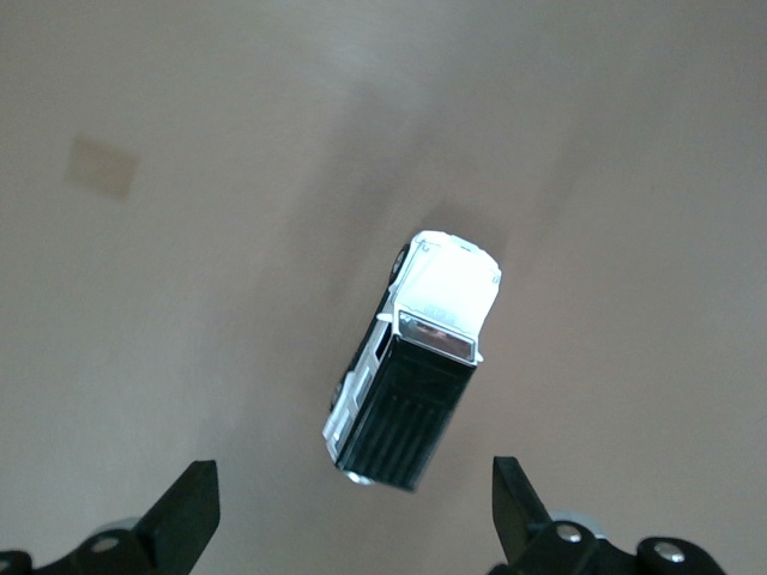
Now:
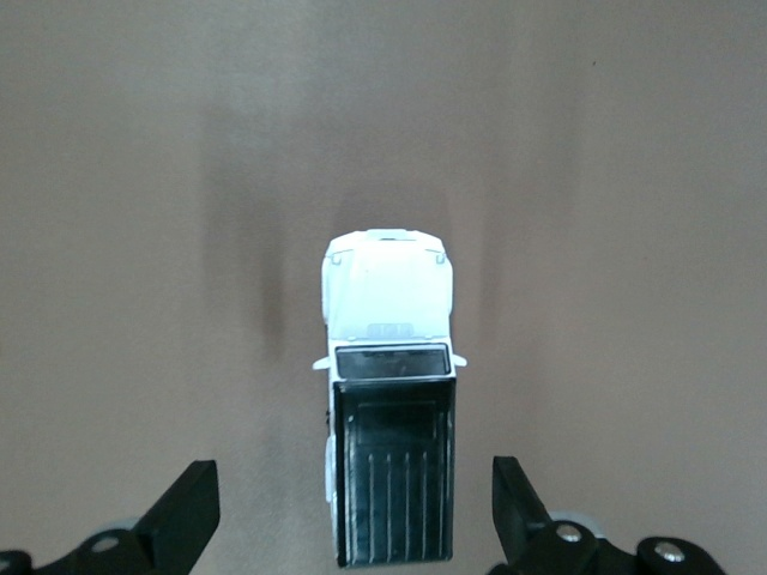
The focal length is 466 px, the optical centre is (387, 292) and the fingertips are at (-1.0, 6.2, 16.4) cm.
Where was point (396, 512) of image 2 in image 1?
[393, 443]
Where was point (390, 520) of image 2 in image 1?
[386, 447]
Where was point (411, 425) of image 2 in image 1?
[432, 386]
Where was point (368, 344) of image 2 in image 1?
[422, 317]
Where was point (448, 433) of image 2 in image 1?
[454, 402]
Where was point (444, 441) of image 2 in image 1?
[448, 406]
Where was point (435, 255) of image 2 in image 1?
[494, 275]
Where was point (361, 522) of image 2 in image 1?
[365, 440]
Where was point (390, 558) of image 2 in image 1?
[374, 475]
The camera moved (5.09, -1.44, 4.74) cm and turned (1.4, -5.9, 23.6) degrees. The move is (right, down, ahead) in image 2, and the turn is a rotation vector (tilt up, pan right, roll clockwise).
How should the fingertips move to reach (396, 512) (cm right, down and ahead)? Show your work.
Match in image 1: (393, 443)
Lens distortion: small
Corrected for the turn = (393, 443) rotated by (-1.4, 5.9, -23.6) degrees = (504, 432)
Parallax in x = 504 − 396 = 108 px
Pixels from centre = 504 − 387 = 117 px
Depth = (focal length × move right − pixels from centre × move ahead) / parallax = (466 × 5.09 − 117 × 4.74) / 108 = (2371.94 − 554.58) / 108 = 1817.36 / 108 = 16.8 cm
Right of the camera = (x − centre x) × depth / focal length = (396 − 387) × 16.8 / 466 = 0.3 cm
Down from the camera = (y − centre y) × depth / focal length = (512 − 292) × 16.8 / 466 = 7.9 cm
Offset = (right, down, depth) − fingertips = (0.3, 7.9, 16.8) − (-1.0, 6.2, 16.4) = (1.3, 1.7, 0.4) cm
Between the fingers? no
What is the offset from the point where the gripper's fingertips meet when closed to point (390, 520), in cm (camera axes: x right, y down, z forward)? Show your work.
Match in image 1: (386, 447)
Lens distortion: small
Corrected for the turn = (386, 447) rotated by (-1.4, 5.9, -23.6) degrees = (499, 439)
Parallax in x = 499 − 390 = 109 px
Pixels from centre = 499 − 387 = 112 px
Depth = (focal length × move right − pixels from centre × move ahead) / parallax = (466 × 5.09 − 112 × 4.74) / 109 = (2371.94 − 530.88) / 109 = 1841.06 / 109 = 16.9 cm
Right of the camera = (x − centre x) × depth / focal length = (390 − 387) × 16.9 / 466 = 0.1 cm
Down from the camera = (y − centre y) × depth / focal length = (520 − 292) × 16.9 / 466 = 8.3 cm
Offset = (right, down, depth) − fingertips = (0.1, 8.3, 16.9) − (-1.0, 6.2, 16.4) = (1.1, 2.1, 0.5) cm
Between the fingers? no
